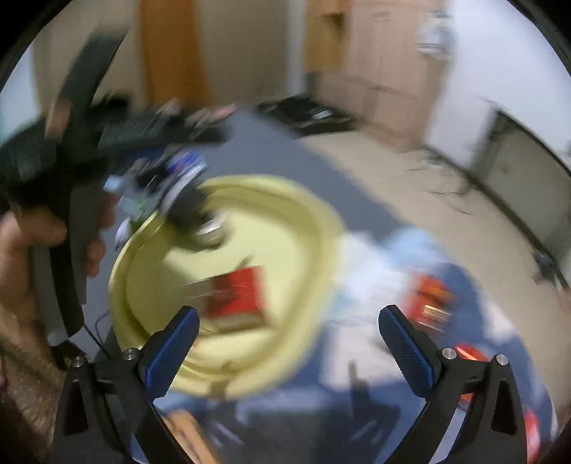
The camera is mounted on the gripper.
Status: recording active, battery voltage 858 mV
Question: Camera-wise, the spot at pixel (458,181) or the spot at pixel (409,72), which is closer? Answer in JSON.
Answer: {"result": "spot at pixel (409,72)"}

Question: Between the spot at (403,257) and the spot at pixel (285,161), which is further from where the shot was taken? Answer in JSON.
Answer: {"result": "spot at pixel (285,161)"}

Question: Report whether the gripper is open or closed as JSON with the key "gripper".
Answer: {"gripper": "open"}

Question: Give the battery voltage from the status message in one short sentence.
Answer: The battery voltage is 858 mV.

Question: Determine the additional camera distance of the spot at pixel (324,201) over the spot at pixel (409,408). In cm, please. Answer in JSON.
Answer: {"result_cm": 17.6}

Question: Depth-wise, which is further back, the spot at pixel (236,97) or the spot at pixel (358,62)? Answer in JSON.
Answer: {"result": "spot at pixel (236,97)"}

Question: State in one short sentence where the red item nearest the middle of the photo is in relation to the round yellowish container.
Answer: The red item is inside the round yellowish container.

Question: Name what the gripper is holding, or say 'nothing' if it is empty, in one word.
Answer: Nothing

